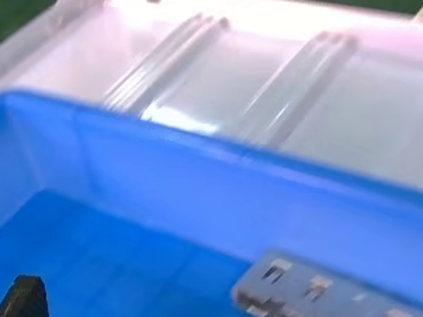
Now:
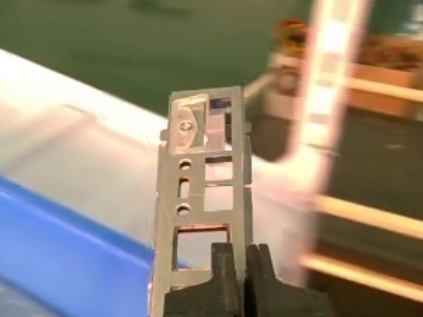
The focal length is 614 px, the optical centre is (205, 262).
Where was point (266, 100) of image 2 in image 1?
out of view
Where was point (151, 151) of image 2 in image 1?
out of view
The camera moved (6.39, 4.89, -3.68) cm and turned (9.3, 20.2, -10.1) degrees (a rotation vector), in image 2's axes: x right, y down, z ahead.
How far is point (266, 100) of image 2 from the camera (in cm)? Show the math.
Match in image 1: out of view, so can't triangulate
Estimated depth ≈ 153.8 cm
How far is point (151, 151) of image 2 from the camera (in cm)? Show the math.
Match in image 1: out of view, so can't triangulate
Estimated depth ≈ 55.3 cm
